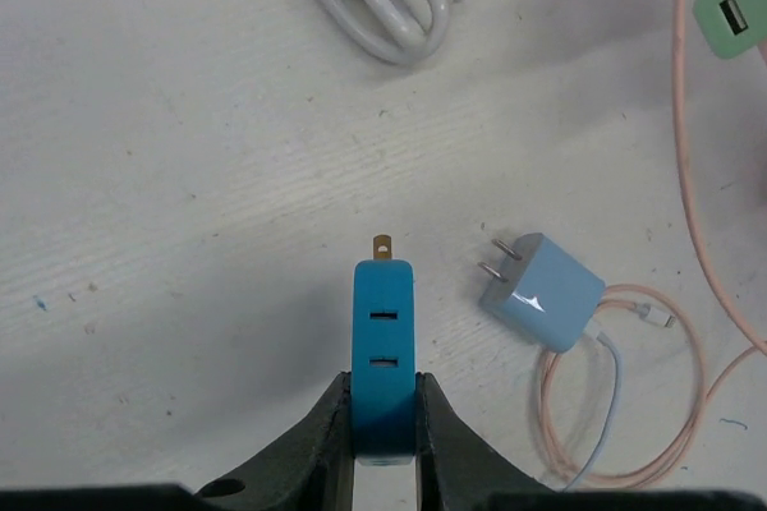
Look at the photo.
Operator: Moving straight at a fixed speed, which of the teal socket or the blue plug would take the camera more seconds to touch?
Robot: the blue plug
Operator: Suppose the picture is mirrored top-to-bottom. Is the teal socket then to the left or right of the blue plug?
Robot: left
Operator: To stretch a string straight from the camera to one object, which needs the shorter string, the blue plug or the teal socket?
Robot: the teal socket
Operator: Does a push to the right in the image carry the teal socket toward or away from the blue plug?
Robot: toward
